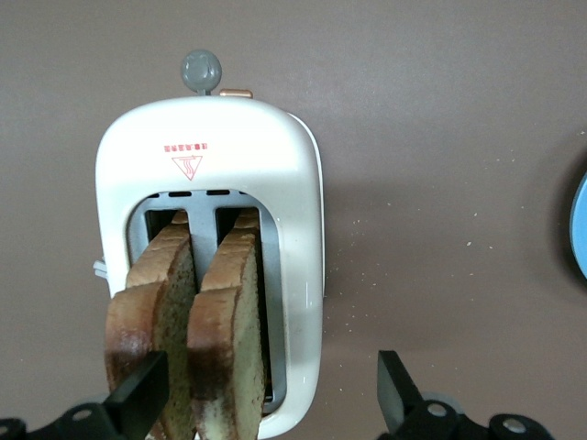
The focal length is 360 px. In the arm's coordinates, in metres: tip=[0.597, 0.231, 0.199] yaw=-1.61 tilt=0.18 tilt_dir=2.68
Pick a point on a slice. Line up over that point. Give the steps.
Slice: at (225, 361)
Going straight down, the gripper lands at: (284, 310)
Offset right in the picture: about -0.017 m
Offset up in the picture: about 0.008 m (measured parallel to the ground, though from here the point appears below the landing spot)
Picture right, in the arm's axes = (cos(yaw), sin(yaw)) = (cos(-1.61), sin(-1.61)) = (-0.039, -0.999)
Picture up, in the arm's axes = (-sin(yaw), cos(yaw)) = (0.999, -0.039)
Move = offset right * picture right + offset up * picture up = -0.017 * (-0.039, -0.999) + 0.008 * (0.999, -0.039) = (0.009, 0.017) m
Goal = tip + move = (0.597, 0.231) + (0.009, 0.017) = (0.606, 0.248) m
Length of the move = sqrt(0.009^2 + 0.017^2) = 0.019 m
Already lined up (within 0.02 m)? 0.019 < 0.02, so yes
